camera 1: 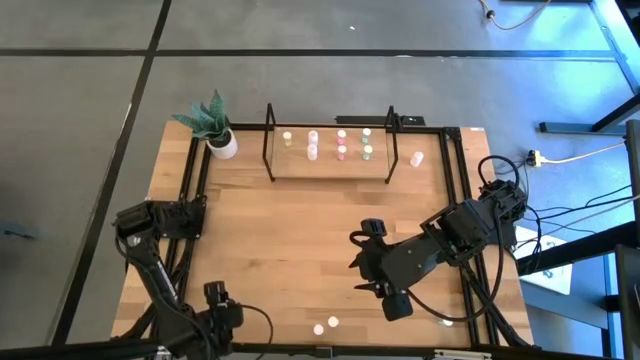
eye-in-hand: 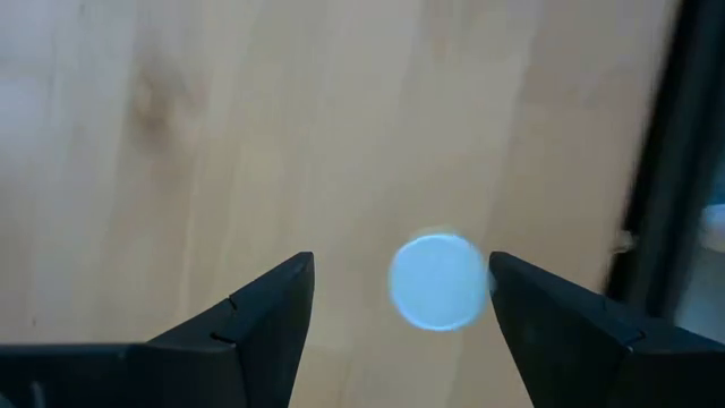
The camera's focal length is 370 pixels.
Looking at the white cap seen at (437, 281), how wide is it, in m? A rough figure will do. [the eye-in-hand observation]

Best guess: 0.03 metres.

